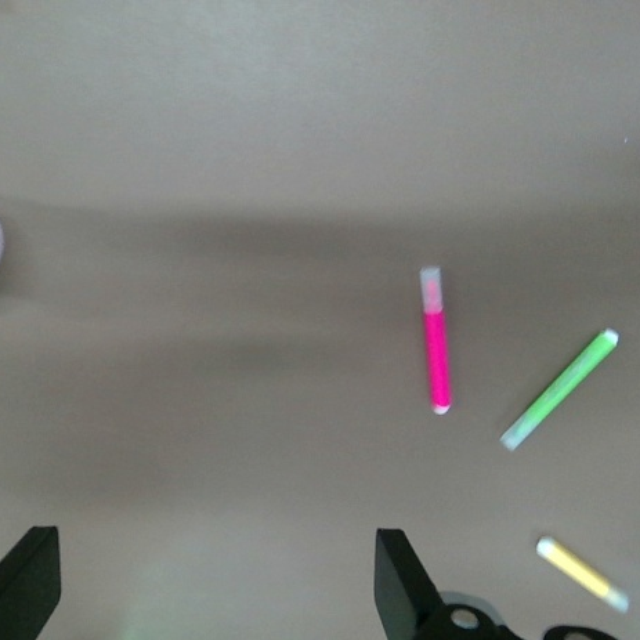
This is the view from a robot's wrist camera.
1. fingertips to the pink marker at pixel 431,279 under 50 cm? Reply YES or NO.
YES
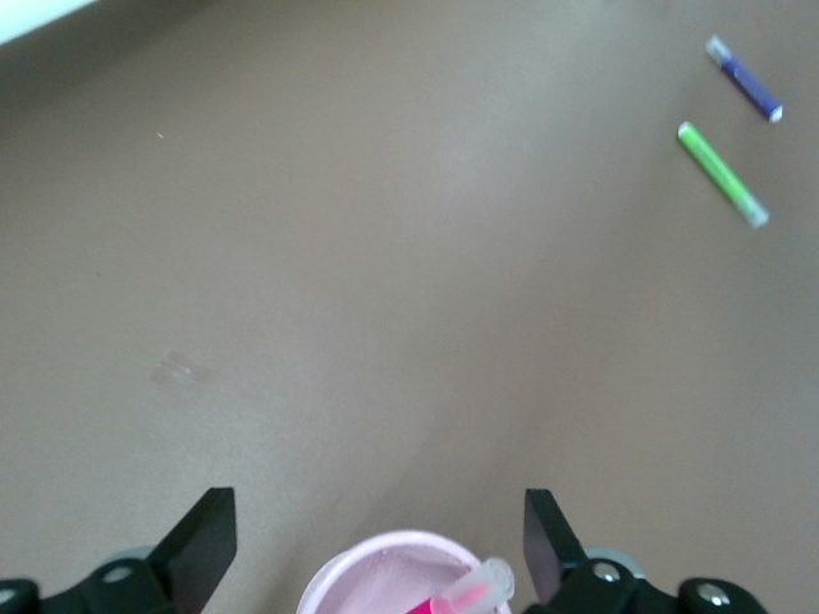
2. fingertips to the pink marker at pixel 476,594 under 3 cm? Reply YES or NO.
NO
